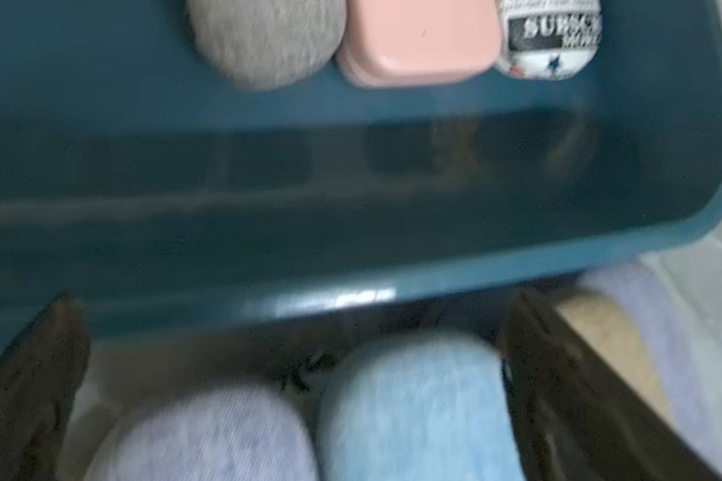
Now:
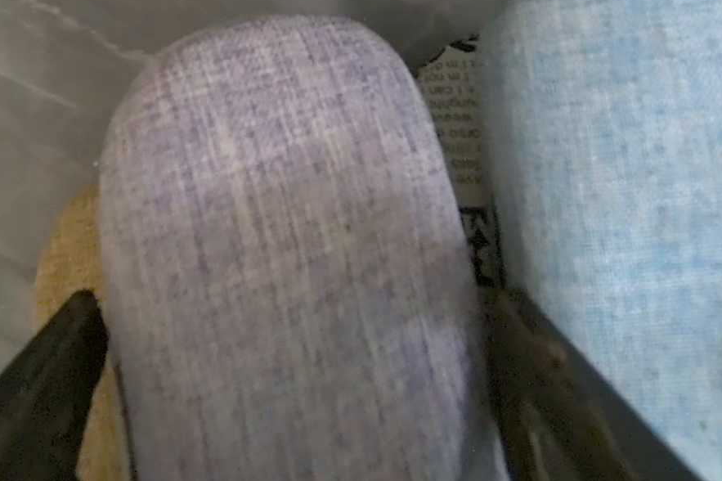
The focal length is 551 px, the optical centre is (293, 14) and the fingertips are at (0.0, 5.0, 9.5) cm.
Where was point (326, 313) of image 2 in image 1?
out of view
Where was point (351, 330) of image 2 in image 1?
out of view
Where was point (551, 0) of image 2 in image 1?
[362, 402]
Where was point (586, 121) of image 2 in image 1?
out of view
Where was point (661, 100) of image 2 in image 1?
out of view
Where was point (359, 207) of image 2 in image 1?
out of view
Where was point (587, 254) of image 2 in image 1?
out of view
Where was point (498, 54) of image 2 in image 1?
[329, 442]
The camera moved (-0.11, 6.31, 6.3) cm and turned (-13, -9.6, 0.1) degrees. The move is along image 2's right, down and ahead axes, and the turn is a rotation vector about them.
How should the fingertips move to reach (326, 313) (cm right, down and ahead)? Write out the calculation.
In image 1: out of view, so can't triangulate
Estimated depth ≈ 7.7 cm
Right of the camera ≈ 0.5 cm
Down from the camera ≈ 3.9 cm
From the fingertips = (right, down, depth) − fingertips = (0.5, 3.9, 7.7) − (0.0, 5.0, 9.5) = (0.5, -1.1, -1.8) cm
Between the fingers? no
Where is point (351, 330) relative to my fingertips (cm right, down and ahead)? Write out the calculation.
In image 1: out of view, so can't triangulate
Estimated depth ≈ 7.7 cm
Right of the camera ≈ 0.8 cm
Down from the camera ≈ 4.2 cm
From the fingertips = (right, down, depth) − fingertips = (0.8, 4.2, 7.7) − (0.0, 5.0, 9.5) = (0.8, -0.8, -1.8) cm
Between the fingers? maybe
